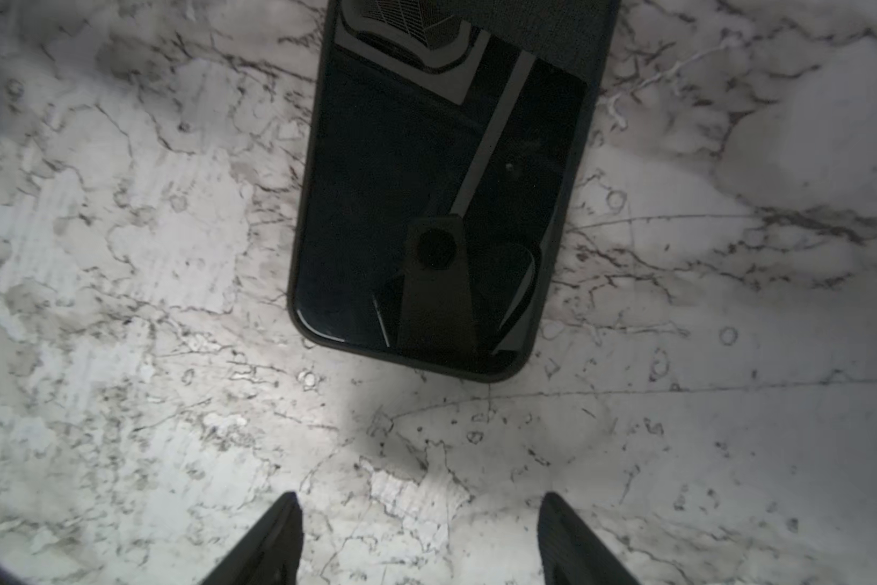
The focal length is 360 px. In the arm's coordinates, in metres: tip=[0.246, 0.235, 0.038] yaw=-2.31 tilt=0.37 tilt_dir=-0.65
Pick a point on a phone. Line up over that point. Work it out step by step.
Phone: at (456, 95)
Where the gripper would land: (420, 464)
Offset right in the picture ~ 0.010 m
Offset up in the picture ~ 0.106 m
Picture right, in the arm's axes = (cos(yaw), sin(yaw)) = (cos(-2.31), sin(-2.31)) = (-0.674, -0.739)
Picture up, in the arm's axes = (-sin(yaw), cos(yaw)) = (0.739, -0.674)
Move = offset right * picture right + offset up * picture up = 0.010 * (-0.674, -0.739) + 0.106 * (0.739, -0.674) = (0.072, -0.079) m
New position = tip + move = (0.246, 0.235) + (0.072, -0.079) = (0.318, 0.156) m
Length of the move = sqrt(0.072**2 + (-0.079)**2) = 0.107 m
Lined up before the move (within 0.02 m)? 0.107 >= 0.02, so no
